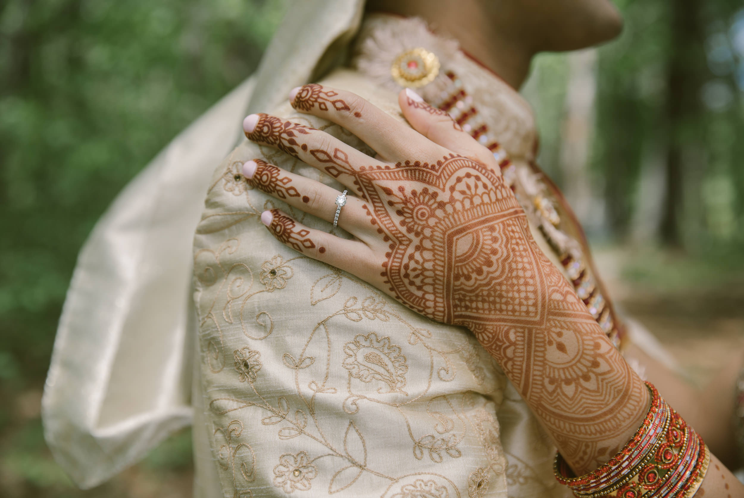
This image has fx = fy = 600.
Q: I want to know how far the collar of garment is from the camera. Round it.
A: 34cm.
